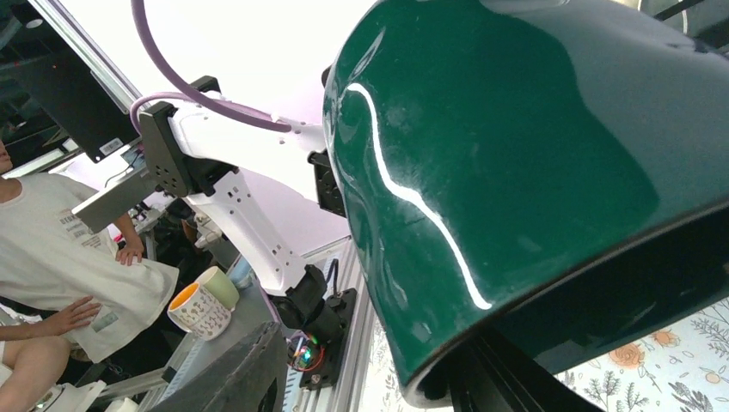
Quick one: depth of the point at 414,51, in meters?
0.072 m
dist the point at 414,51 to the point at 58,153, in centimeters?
465.1 cm
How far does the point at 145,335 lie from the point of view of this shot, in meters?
1.281 m
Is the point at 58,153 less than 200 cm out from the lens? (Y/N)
N
